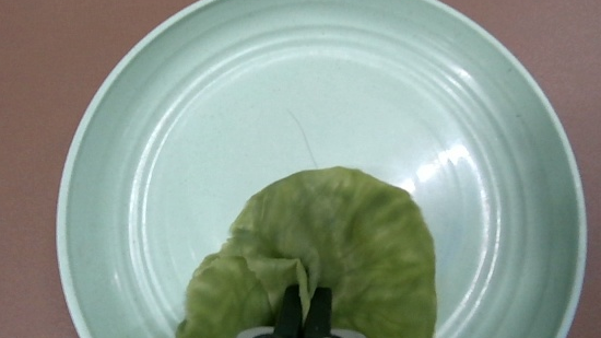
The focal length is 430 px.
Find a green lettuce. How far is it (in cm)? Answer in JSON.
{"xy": [349, 244], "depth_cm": 16.1}
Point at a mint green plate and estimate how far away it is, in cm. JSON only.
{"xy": [146, 116], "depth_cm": 17.8}
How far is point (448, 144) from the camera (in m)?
0.189
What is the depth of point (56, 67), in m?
0.196
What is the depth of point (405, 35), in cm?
19.6
